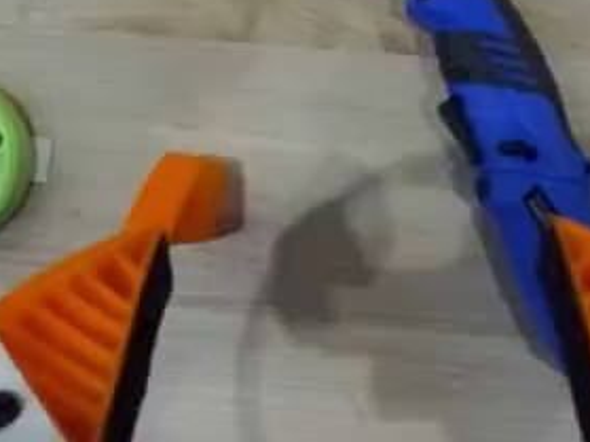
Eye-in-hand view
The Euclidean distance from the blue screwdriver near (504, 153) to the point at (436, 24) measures 6.8 centimetres.
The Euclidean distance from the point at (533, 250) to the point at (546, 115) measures 6.2 centimetres.
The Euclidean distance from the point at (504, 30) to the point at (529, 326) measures 14.5 centimetres.
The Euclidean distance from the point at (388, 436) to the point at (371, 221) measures 10.9 centimetres.
